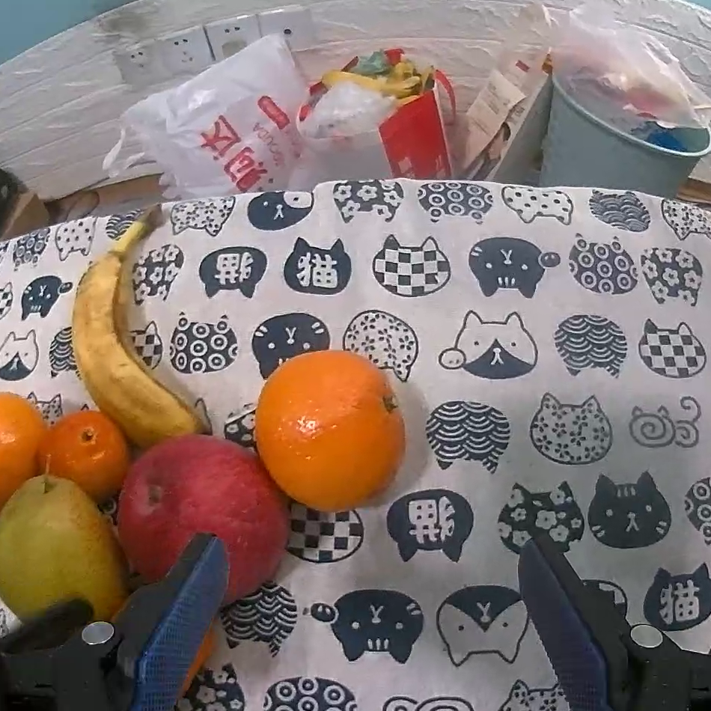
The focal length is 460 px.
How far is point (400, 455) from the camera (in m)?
0.181
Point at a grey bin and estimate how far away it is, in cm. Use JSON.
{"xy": [617, 140], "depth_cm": 41.4}
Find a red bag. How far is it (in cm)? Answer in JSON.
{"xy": [414, 126], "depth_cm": 48.2}
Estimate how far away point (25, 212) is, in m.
0.708
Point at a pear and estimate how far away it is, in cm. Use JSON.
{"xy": [52, 545], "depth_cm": 14.3}
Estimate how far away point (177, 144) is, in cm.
52.5
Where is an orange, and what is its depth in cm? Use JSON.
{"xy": [330, 429], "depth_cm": 16.4}
